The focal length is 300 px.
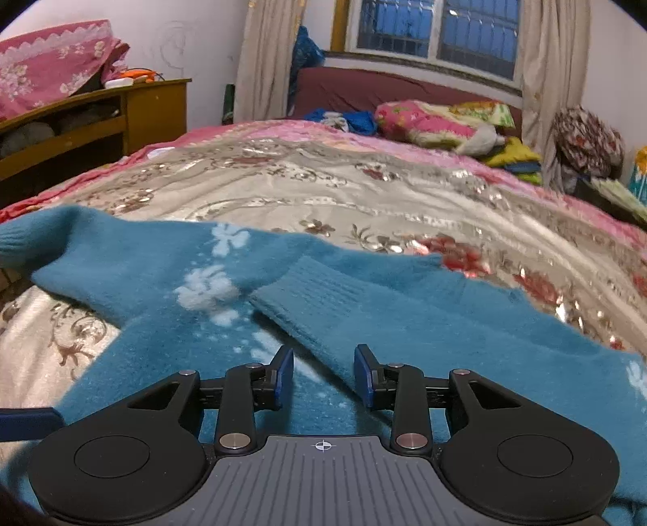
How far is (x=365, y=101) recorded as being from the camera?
1.728 m

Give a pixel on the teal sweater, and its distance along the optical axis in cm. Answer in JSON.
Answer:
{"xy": [170, 336], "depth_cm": 16.3}

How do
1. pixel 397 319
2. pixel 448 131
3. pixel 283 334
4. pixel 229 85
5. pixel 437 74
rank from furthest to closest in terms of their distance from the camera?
pixel 229 85, pixel 437 74, pixel 448 131, pixel 397 319, pixel 283 334

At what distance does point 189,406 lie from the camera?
0.230 feet

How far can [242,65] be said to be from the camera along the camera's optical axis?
1722 mm

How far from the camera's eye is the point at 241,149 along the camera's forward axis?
2.241 feet

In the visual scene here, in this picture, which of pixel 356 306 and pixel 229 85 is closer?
pixel 356 306

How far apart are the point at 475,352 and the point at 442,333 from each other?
0.097ft

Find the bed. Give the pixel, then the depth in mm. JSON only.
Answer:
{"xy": [364, 189], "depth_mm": 486}

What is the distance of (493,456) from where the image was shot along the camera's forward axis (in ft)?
0.157

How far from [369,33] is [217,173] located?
2158mm

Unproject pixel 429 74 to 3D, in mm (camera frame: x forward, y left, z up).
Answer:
(1619, -713, 1392)

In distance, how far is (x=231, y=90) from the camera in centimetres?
192.1

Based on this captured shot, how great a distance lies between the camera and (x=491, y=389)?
0.248 ft

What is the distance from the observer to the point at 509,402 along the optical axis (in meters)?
0.070

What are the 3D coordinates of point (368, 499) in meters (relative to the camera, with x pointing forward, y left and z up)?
(0.042, -0.008, -0.038)

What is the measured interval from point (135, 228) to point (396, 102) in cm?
169.5

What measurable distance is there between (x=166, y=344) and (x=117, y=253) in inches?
5.55

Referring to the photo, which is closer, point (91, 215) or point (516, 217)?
point (91, 215)
